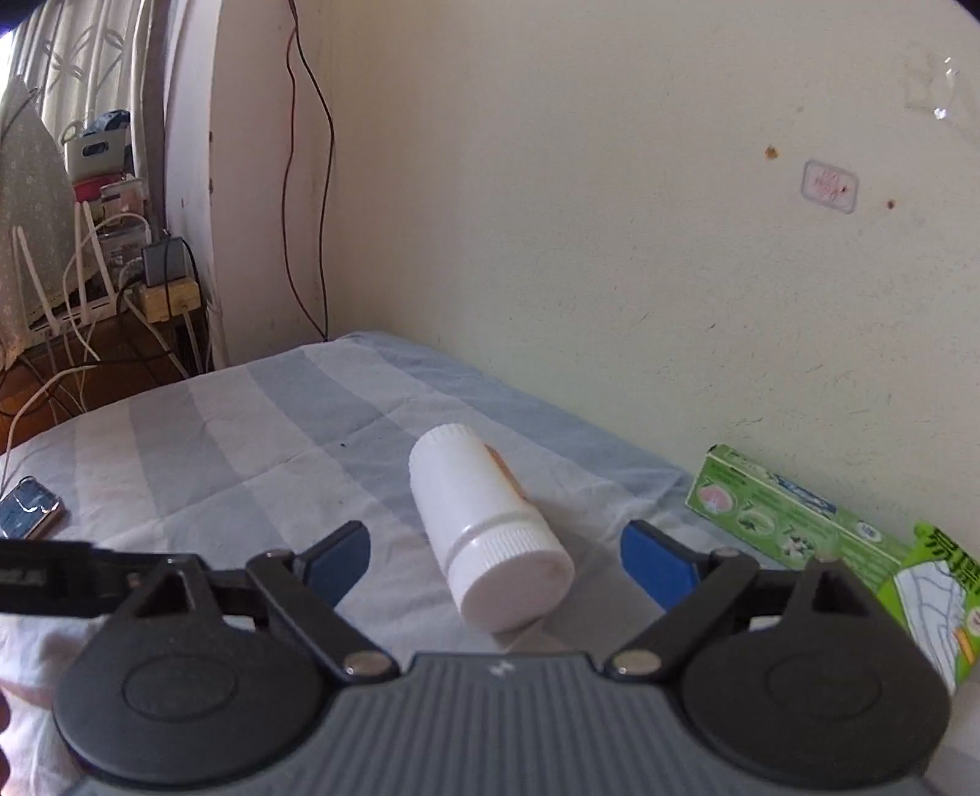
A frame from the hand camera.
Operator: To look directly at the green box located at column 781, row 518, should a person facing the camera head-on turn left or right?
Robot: left
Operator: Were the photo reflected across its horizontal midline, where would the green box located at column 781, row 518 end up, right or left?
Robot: right
